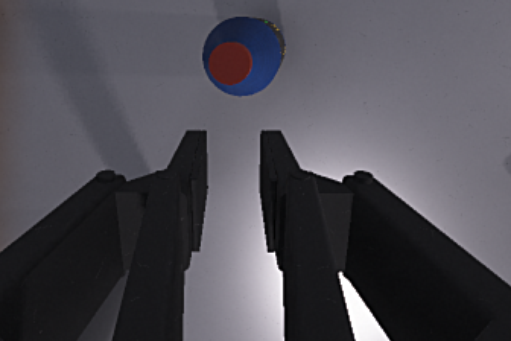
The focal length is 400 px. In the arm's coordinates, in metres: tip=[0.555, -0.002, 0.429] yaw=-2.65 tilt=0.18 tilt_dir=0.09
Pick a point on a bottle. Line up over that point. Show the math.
Bottle: at (238, 58)
Where the gripper would land: (280, 65)
Error right in the image ≈ -0.022 m
Error up in the image ≈ 0.023 m
Image right, in the arm's axes = (cos(yaw), sin(yaw)) = (cos(-2.65), sin(-2.65)) = (-0.882, -0.472)
Image up, in the arm's axes = (-sin(yaw), cos(yaw)) = (0.472, -0.882)
Move = error right × image right + error up × image up = -0.022 × (-0.882, -0.472) + 0.023 × (0.472, -0.882) = (0.030, -0.010) m
Goal = tip + move = (0.555, -0.002) + (0.030, -0.010) = (0.585, -0.012) m
Length of the move = √(0.030² + (-0.010)²) = 0.032 m
Lined up already (within 0.02 m)? 0.032 ≥ 0.02, so no
